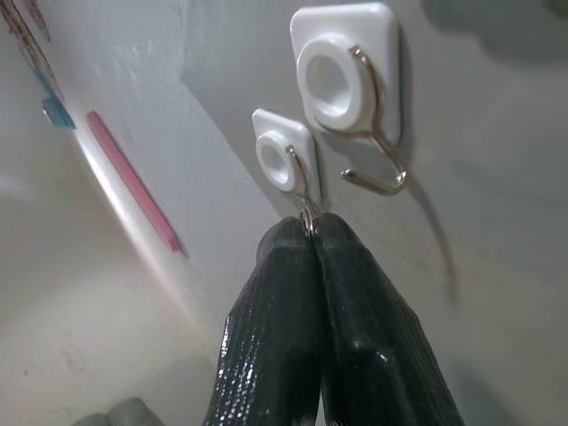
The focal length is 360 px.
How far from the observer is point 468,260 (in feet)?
0.358

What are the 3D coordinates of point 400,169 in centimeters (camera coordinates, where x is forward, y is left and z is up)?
(10.9, -3.6, 1.1)

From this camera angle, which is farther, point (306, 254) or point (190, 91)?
point (190, 91)

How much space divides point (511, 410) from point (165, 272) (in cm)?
80.4

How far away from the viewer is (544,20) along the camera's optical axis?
6.5cm

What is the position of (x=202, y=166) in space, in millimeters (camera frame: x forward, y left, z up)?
(283, 62, 32)

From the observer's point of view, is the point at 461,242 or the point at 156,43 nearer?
the point at 461,242

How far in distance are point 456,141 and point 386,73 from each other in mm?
25

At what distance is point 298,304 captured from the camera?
6.2 centimetres

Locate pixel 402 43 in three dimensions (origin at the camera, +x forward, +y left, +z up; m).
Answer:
(0.090, -0.030, 0.041)

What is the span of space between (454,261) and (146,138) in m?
0.337

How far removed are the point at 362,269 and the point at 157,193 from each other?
477mm

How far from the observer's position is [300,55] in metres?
0.113

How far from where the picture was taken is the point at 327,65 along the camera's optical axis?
0.108 meters

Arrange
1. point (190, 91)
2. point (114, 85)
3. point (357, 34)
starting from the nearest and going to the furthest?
point (357, 34)
point (190, 91)
point (114, 85)

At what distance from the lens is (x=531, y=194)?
8.3 centimetres

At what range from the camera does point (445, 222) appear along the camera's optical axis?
10.9cm

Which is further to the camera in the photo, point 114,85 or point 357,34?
point 114,85

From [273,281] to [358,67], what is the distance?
0.205 ft

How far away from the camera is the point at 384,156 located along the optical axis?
0.359 ft

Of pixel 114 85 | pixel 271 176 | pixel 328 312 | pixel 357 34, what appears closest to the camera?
pixel 328 312

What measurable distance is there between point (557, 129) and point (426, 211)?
45 mm

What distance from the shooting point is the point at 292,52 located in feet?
0.420
